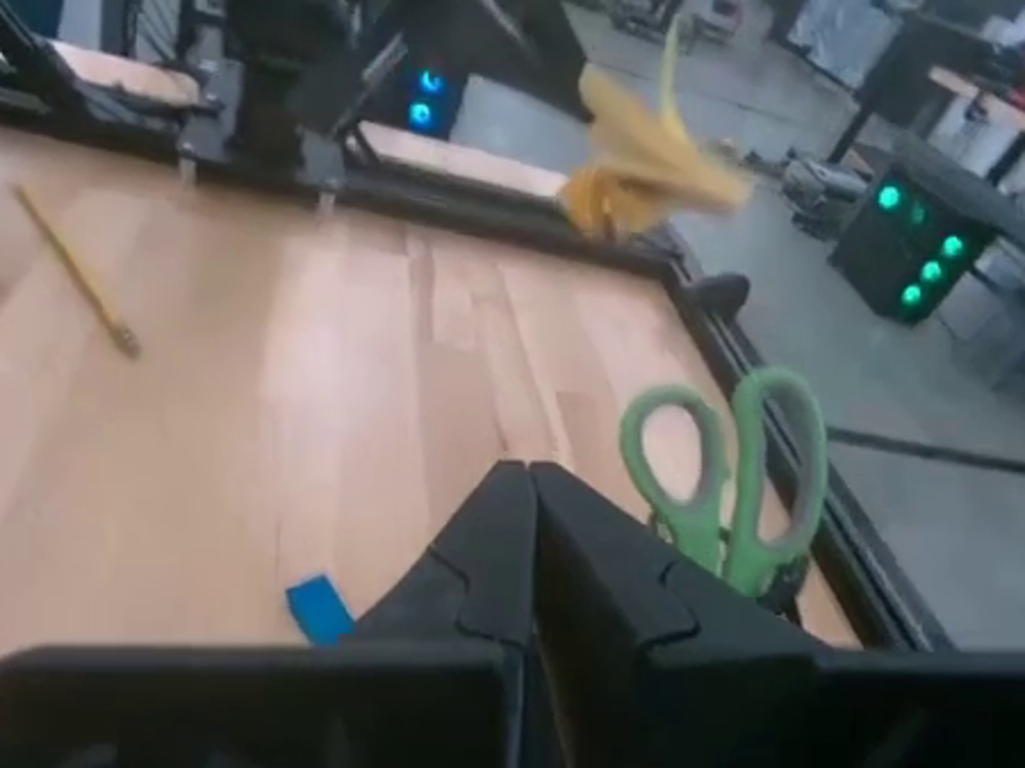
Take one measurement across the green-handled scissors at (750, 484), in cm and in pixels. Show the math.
Actual size ~ 7.0 cm
Endpoints: (649, 503), (828, 471)
Size in pixels = sqrt((828 - 649)**2 + (503 - 471)**2) = 182 px
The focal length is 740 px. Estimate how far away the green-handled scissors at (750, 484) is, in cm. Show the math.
Depth = focal length * actual size / size in pixels = 740 * 7.0 / 182 = 28.5 cm
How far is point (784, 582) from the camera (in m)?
0.26
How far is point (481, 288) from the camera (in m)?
0.57
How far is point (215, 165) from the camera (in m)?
0.56
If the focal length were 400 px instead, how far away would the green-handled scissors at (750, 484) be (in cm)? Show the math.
Depth = focal length * actual size / size in pixels = 400 * 7.0 / 182 = 15.4 cm
